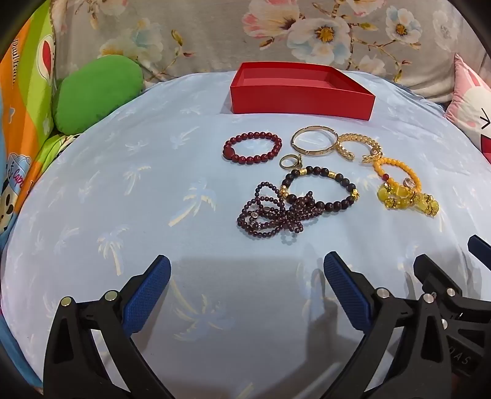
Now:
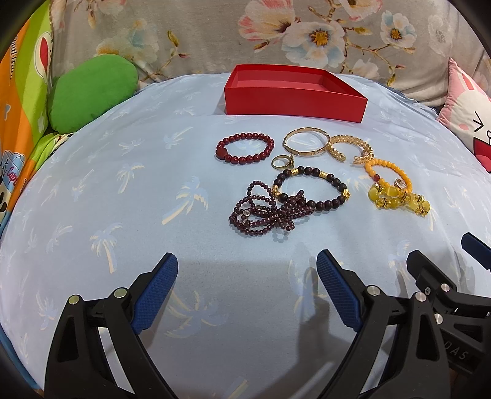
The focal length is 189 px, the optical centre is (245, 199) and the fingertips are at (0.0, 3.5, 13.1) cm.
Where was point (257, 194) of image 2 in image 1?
[265, 195]
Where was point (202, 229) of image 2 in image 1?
[210, 231]
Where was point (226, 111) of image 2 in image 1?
[232, 110]
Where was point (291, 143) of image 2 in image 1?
[300, 142]
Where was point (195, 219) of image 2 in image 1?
[202, 221]
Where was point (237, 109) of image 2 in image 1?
[244, 107]
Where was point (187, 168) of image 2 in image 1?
[194, 169]
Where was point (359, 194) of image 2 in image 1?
[368, 194]
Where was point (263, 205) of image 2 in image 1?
[271, 206]
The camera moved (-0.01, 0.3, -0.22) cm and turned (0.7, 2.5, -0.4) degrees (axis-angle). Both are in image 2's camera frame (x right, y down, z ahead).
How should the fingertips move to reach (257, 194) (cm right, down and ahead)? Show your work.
Match in image 1: (265, 195)
Lens distortion: small
With the camera's turn undone = (265, 195) rotated by (-0.7, -2.5, 0.4) degrees = (257, 197)
Parallax in y = 197 - 194 = 3 px, too small to triangulate
Depth by eye ≈ 16.6 cm
Right of the camera = (x - centre x) · depth / focal length = (257 - 245) · 16.6 / 189 = 1.1 cm
Down from the camera = (y - centre y) · depth / focal length = (194 - 199) · 16.6 / 189 = -0.4 cm
From the fingertips = (right, down, depth) - fingertips = (1.1, -0.4, 16.6) - (0.0, 3.5, 13.1) = (1.1, -3.9, 3.5) cm
Would the fingertips close on that exact spot? no
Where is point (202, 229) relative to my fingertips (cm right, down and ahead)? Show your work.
Match in image 1: (210, 231)
Lens distortion: small
With the camera's turn undone = (210, 231) rotated by (-0.7, -2.5, 0.4) degrees = (201, 233)
Parallax in y = 233 - 229 = 4 px, too small to triangulate
Depth by eye ≈ 14.3 cm
Right of the camera = (x - centre x) · depth / focal length = (202 - 245) · 14.3 / 189 = -3.3 cm
Down from the camera = (y - centre y) · depth / focal length = (229 - 199) · 14.3 / 189 = 2.3 cm
From the fingertips = (right, down, depth) - fingertips = (-3.3, 2.3, 14.3) - (0.0, 3.5, 13.1) = (-3.3, -1.2, 1.2) cm
Would the fingertips close on that exact spot? no
